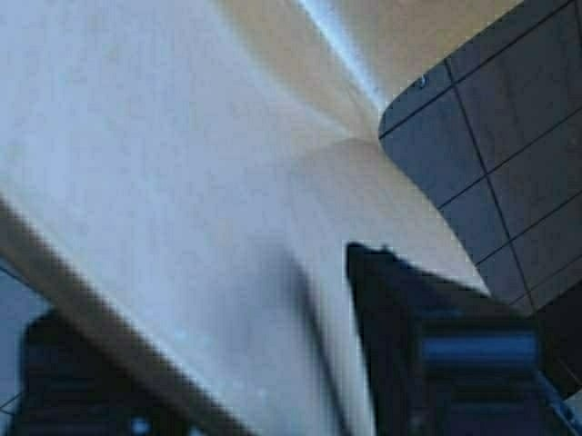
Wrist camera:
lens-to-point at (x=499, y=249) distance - 4.9 ft
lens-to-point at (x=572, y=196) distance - 4.8 ft
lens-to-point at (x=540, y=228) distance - 4.9 ft
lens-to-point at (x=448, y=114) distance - 3.7 ft
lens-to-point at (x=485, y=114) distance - 3.9 ft
